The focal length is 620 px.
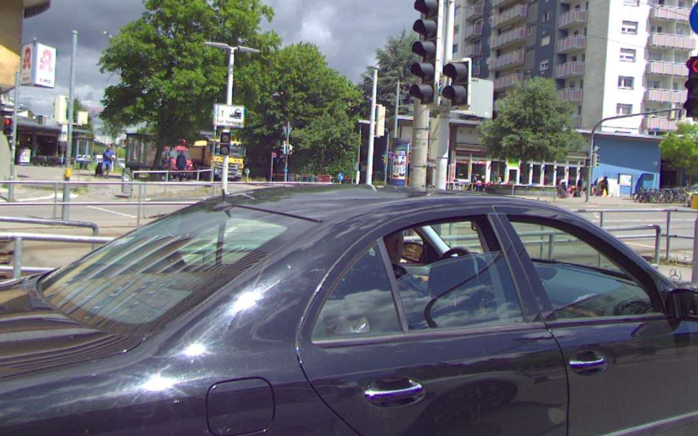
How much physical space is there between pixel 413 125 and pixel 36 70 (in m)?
16.1

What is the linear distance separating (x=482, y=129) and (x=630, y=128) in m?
25.0

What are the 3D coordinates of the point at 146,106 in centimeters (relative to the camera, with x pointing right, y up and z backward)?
(-980, 514, -2883)

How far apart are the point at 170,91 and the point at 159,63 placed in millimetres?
3483

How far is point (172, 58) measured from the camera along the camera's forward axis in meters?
30.5

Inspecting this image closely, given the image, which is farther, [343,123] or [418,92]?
[343,123]

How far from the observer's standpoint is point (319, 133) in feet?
196

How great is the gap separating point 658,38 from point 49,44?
6314 cm

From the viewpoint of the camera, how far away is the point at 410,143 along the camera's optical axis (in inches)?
507

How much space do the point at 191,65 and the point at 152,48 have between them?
2038 millimetres

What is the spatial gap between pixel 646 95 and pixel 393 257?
234ft

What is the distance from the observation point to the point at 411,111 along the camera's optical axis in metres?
12.9

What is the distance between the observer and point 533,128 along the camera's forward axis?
49.4 metres

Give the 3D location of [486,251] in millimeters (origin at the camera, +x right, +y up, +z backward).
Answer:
(823, -192, -3899)

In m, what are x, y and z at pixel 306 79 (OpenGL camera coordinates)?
(-4.41, 13.59, -62.33)

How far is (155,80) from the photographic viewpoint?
92.9ft

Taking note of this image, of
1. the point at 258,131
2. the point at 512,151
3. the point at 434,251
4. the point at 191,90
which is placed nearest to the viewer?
the point at 434,251

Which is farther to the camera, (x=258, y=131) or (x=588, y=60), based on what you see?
(x=588, y=60)

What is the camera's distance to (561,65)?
7022cm

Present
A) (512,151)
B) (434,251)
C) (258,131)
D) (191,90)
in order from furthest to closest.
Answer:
(258,131), (512,151), (191,90), (434,251)

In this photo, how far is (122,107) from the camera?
2836 centimetres

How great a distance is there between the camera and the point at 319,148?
196 ft

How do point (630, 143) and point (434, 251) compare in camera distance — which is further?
point (630, 143)
